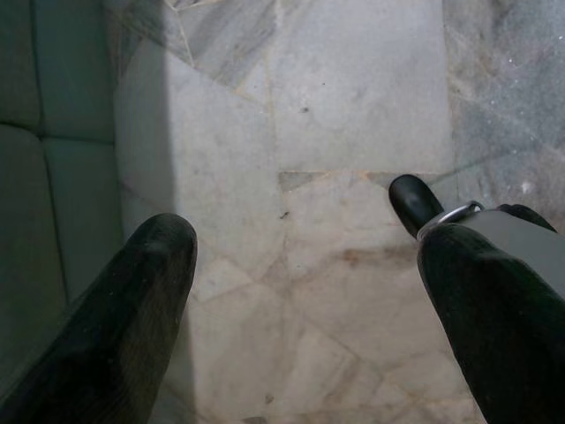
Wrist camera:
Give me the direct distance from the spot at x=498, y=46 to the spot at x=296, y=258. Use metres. 0.493 m.
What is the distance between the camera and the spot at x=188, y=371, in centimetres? 78.3 cm.
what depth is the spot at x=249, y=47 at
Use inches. 26.3 in.
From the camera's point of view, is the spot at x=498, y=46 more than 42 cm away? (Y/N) Y.
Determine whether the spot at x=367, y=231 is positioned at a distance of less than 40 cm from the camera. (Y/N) N.
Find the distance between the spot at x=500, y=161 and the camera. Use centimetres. 58.9 cm.
